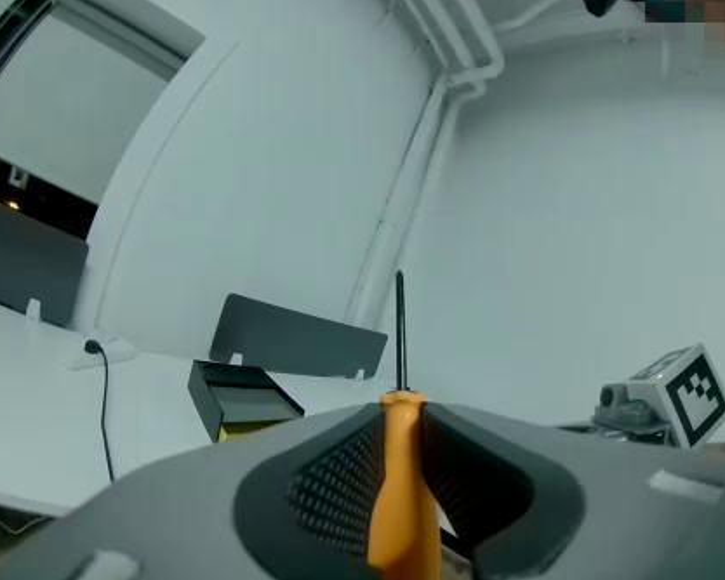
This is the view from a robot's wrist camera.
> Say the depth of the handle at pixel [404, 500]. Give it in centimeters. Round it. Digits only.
10
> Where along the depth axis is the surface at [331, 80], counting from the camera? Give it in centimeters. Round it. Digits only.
102
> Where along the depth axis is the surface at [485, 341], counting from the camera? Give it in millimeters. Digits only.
1148
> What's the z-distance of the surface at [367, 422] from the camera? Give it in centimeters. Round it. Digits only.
10
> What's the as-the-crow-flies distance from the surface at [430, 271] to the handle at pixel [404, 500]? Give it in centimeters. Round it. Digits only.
141
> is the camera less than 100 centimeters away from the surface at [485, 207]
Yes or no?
No
